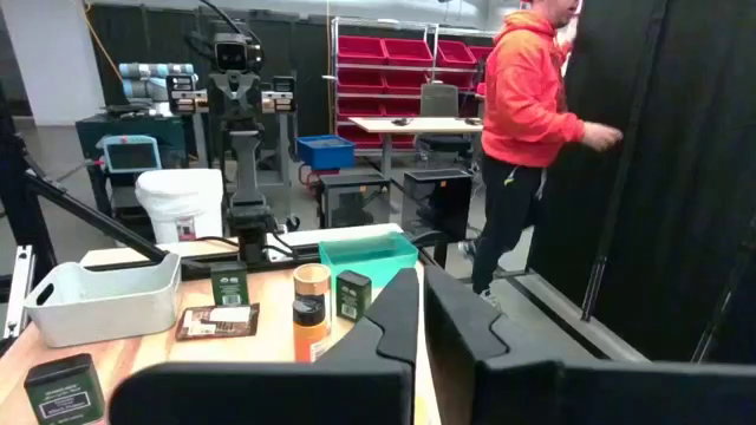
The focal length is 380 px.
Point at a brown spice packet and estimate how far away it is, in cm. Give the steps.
Pixel: (214, 320)
Endpoints: (179, 324), (256, 319)
Size in pixels = √((256 − 179)² + (324 − 319)²) = 77 px
Actual size ≈ 12.2 cm
Depth = focal length × actual size / size in pixels = 380 × 12.2 / 77 = 60.2 cm
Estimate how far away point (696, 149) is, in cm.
146.8
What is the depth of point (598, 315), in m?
1.996
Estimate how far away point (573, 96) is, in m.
1.724
